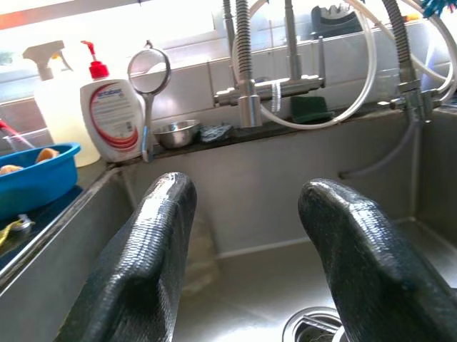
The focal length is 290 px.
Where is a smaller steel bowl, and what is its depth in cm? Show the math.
Location: (176, 135)
Opposite edges: (157, 141), (199, 127)
Size in the image = √((199 − 157)² + (141 − 127)²) = 44 px
True size ≈ 7.6 cm
Depth = focal length × true size / size in the image = 290 × 7.6 / 44 = 50.1 cm
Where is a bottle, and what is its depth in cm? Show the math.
Location: (110, 102)
Opposite edges: (101, 63), (122, 160)
Size in the image = √((122 − 101)² + (160 − 63)²) = 99 px
True size ≈ 16.1 cm
Depth = focal length × true size / size in the image = 290 × 16.1 / 99 = 47.2 cm
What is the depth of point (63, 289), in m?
0.282
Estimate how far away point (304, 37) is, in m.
0.565
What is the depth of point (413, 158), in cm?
51.9
